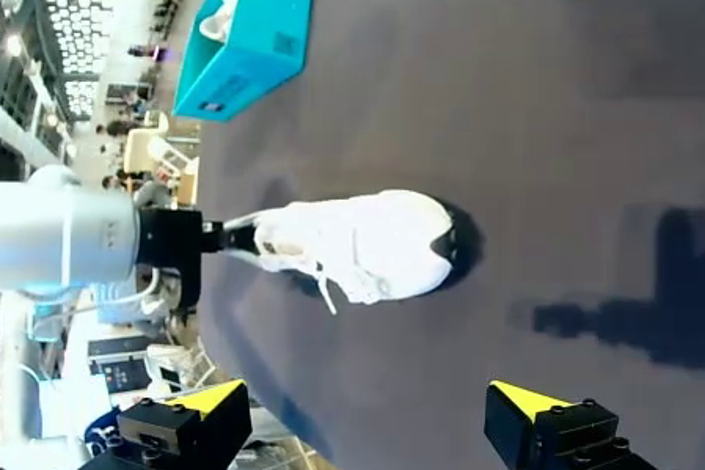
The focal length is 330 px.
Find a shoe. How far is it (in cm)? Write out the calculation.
Pixel: (363, 244)
Opposite edges: (334, 200), (347, 298)
Apparent size = sqrt((347 - 334)^2 + (298 - 200)^2) = 99 px
True size: about 9.2 cm
Distance from the camera = focal length * true size / apparent size = 330 * 9.2 / 99 = 30.7 cm
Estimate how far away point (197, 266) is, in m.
0.329
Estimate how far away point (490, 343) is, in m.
0.281
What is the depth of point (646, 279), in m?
0.181
